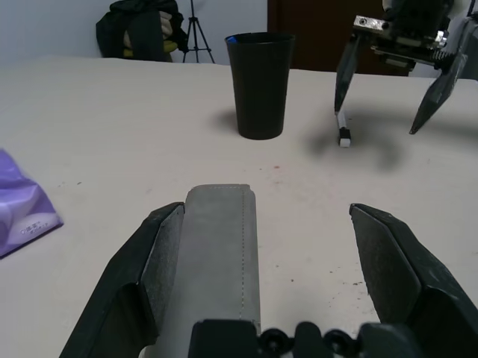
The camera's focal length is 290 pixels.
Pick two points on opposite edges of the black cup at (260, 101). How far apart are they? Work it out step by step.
Physical span: about 13.3 cm
Edges: (260, 33), (260, 139)
Span in the image = 139 - 33 = 106 px
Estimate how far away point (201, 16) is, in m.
2.166
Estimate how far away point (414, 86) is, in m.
0.514
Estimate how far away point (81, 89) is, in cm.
59.9
